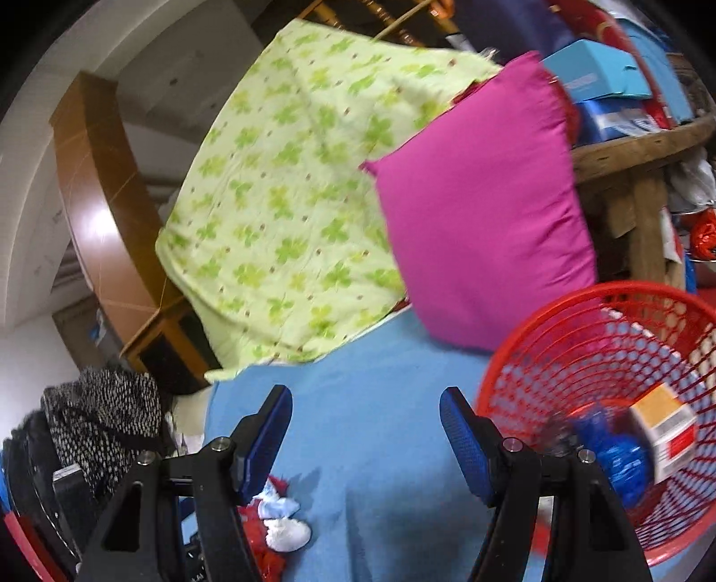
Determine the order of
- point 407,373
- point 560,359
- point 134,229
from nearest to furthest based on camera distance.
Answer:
point 560,359 < point 407,373 < point 134,229

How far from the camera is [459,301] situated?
365mm

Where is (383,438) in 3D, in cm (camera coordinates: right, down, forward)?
(3.1, 17.9, 37.6)

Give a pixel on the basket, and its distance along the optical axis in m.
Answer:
[537, 372], 0.217 m

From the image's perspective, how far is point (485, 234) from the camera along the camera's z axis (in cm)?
27.9

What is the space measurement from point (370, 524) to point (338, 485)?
8.9 cm

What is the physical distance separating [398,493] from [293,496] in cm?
18.0

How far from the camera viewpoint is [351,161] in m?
0.709

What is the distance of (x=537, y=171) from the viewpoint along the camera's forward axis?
20.4 centimetres

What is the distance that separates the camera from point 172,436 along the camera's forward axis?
2.353 feet

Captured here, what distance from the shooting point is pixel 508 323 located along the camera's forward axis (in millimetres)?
304

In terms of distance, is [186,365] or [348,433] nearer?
[348,433]

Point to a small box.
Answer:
[666, 438]

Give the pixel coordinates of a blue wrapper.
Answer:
[622, 465]

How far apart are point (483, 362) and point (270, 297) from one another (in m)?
0.822

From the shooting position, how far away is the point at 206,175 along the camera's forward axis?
37.61 inches

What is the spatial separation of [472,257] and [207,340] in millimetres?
1207

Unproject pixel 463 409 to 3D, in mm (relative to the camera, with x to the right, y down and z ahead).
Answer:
(37, 34, 92)

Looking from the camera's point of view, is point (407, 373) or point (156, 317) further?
point (156, 317)

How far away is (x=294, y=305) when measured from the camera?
97.5 cm

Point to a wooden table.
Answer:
[627, 156]
